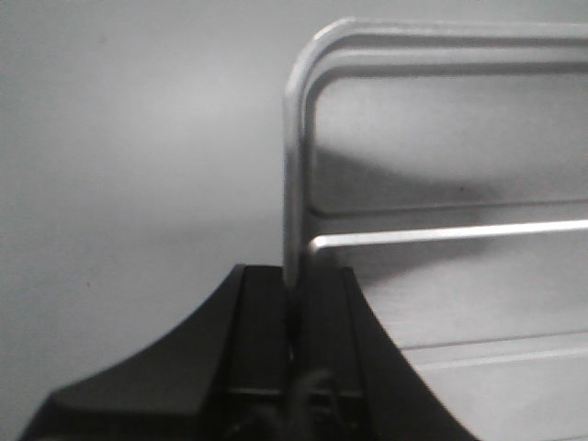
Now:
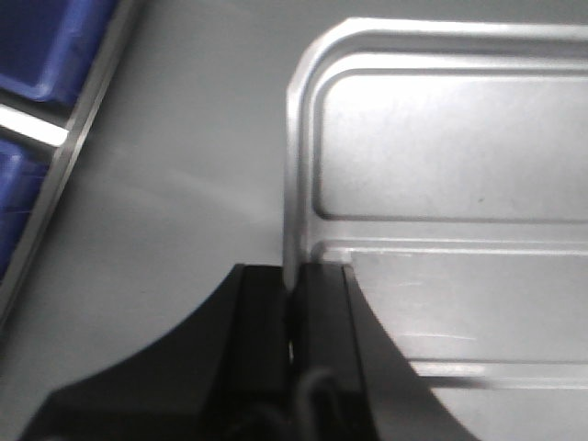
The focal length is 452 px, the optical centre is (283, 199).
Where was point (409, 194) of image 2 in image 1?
[397, 144]
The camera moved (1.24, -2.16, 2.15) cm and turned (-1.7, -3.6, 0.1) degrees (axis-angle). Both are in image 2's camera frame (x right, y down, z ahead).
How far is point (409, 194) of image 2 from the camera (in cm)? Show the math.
Same point in image 1: (397, 144)
Lens distortion: small
Corrected for the turn = (397, 144) rotated by (1.7, 3.6, -0.1) degrees = (428, 129)
Disparity in y = 129 - 194 = -65 px
Pixels from centre = 129 - 199 = -70 px
Depth = (focal length * move down - pixels from centre * move ahead) / disparity = (452 * (-2.16) - (-70) * 2.15) / (-65) = (-976.32 - (-150.5)) / (-65) = -825.82 / (-65) = 12.7 cm
